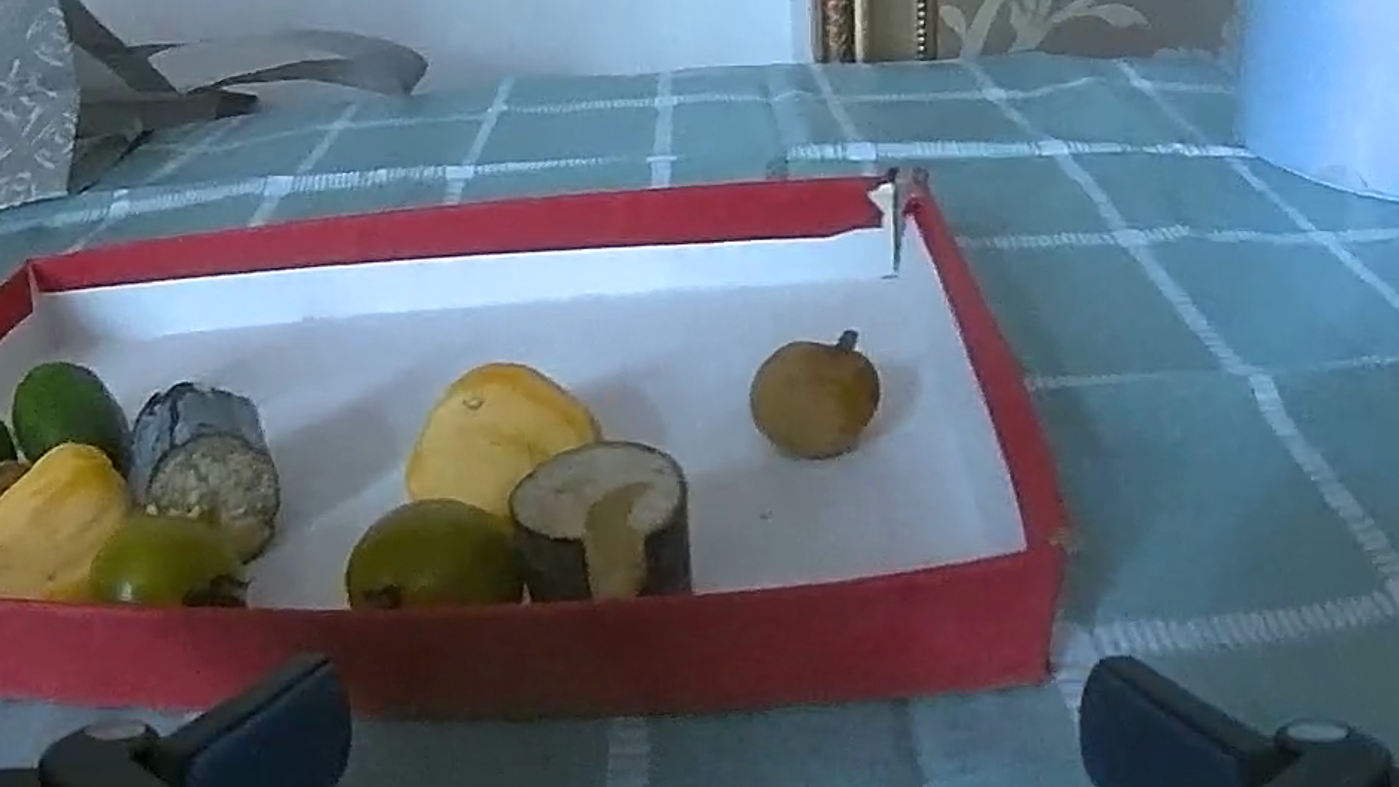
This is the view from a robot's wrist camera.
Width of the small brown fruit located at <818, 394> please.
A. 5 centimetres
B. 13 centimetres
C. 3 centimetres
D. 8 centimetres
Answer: C
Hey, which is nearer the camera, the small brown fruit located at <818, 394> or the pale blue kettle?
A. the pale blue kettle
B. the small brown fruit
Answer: B
